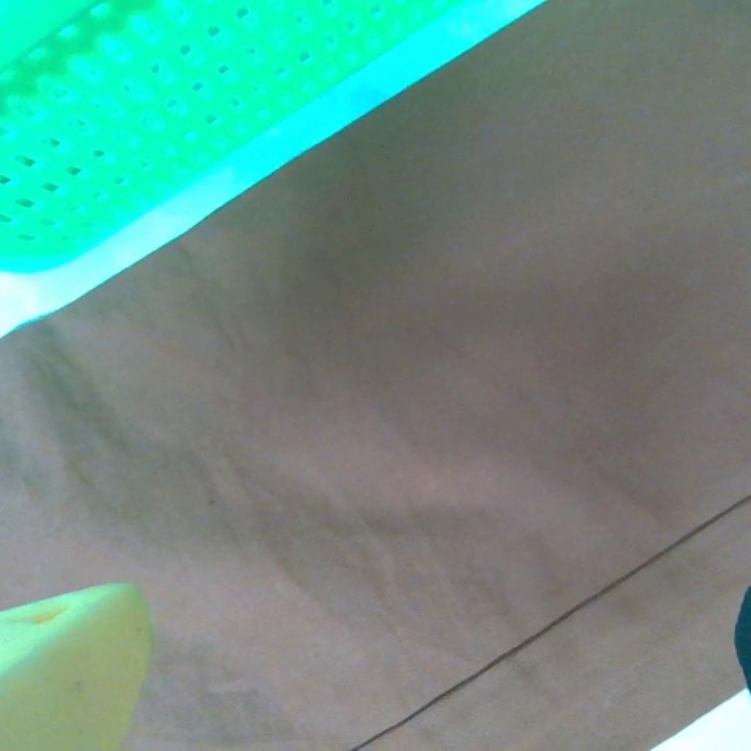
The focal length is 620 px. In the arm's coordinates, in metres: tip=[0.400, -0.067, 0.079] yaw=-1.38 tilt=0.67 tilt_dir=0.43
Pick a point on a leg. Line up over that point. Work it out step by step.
Leg: at (460, 391)
Going straight down, the gripper lands at: (495, 569)
Error right in the image ≈ -0.009 m
Error up in the image ≈ 0.048 m
Image right, in the arm's axes = (cos(yaw), sin(yaw)) = (cos(-1.38), sin(-1.38)) = (0.190, -0.982)
Image up, in the arm's axes = (-sin(yaw), cos(yaw)) = (0.982, 0.190)
Move = error right · image right + error up · image up = -0.009 · (0.190, -0.982) + 0.048 · (0.982, 0.190) = (0.045, 0.018) m
Target = tip + move = (0.400, -0.067) + (0.045, 0.018) = (0.445, -0.049) m
Distance to move = √(0.045² + 0.018²) = 0.048 m
Lined up before moving (within 0.02 m)? 0.048 ≥ 0.02, so no
